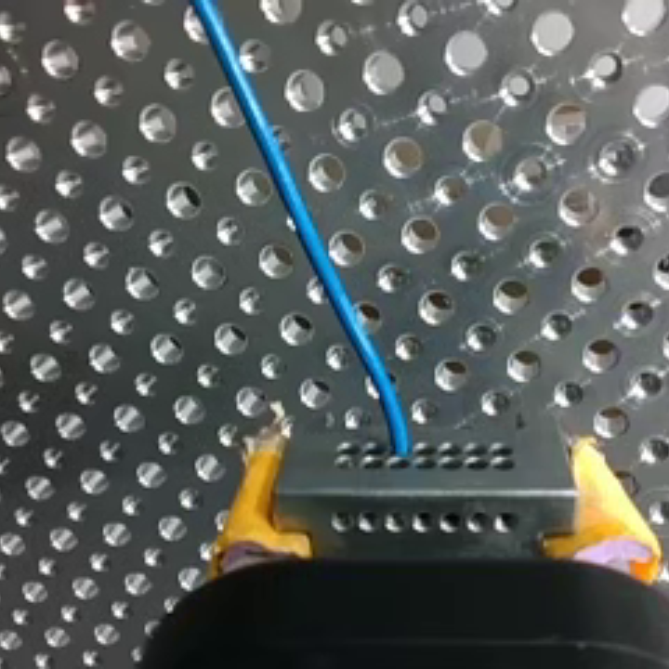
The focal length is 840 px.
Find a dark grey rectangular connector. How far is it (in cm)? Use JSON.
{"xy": [469, 500], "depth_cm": 11.4}
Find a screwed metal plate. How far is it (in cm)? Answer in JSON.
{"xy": [656, 196], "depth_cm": 20.1}
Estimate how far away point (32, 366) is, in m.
0.252
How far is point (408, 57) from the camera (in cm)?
19.7
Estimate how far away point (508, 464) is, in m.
0.121
